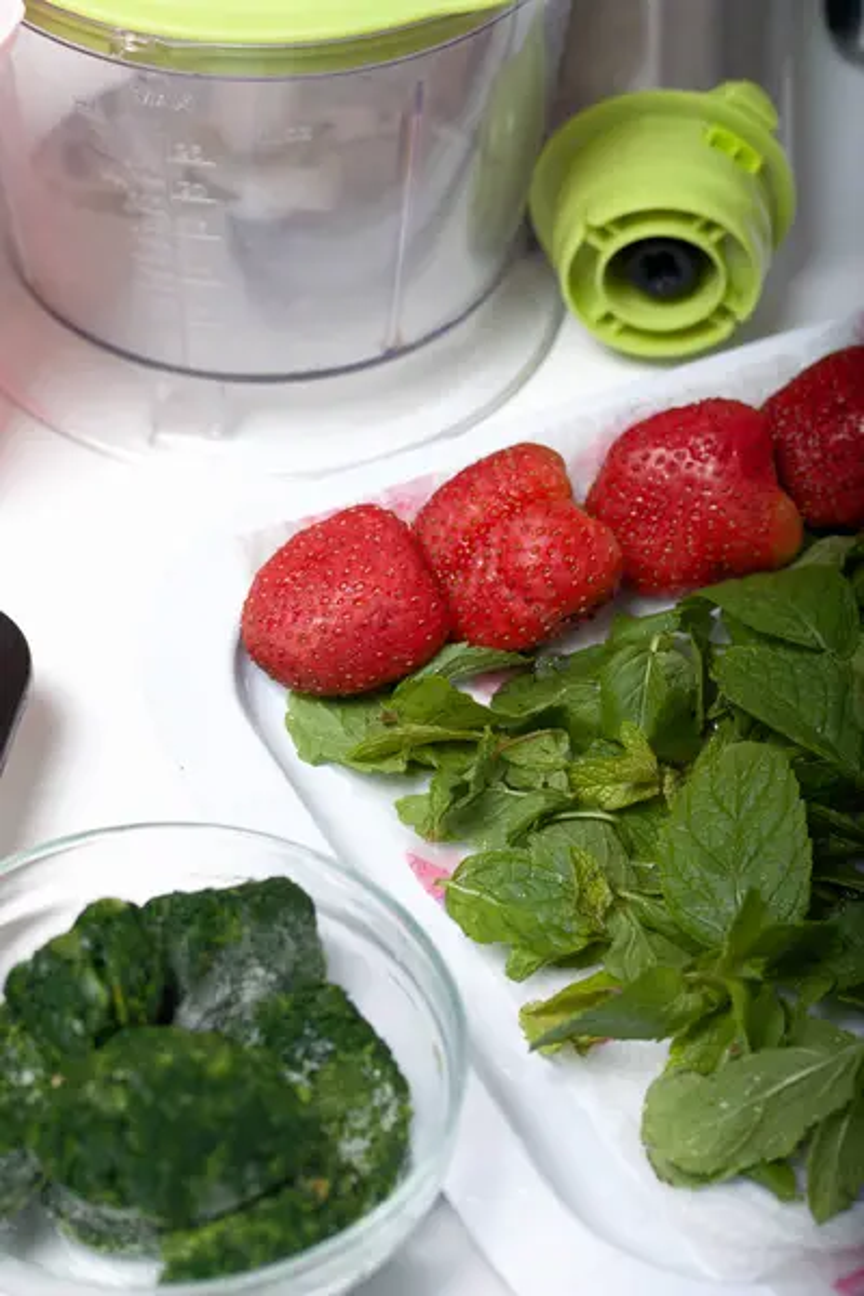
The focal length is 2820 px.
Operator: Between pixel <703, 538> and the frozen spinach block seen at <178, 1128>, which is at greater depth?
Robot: Pixel <703, 538>.
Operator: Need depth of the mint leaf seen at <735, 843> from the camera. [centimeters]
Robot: 54.5 cm.
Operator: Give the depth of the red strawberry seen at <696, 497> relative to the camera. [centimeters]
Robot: 61.4 cm.
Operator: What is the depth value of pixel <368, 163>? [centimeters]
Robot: 62.4 cm.
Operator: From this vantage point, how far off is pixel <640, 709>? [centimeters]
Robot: 57.9 cm.
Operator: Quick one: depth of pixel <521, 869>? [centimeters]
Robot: 55.6 cm.
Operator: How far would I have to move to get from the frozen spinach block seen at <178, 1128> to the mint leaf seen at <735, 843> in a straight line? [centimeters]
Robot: 13.0 cm.
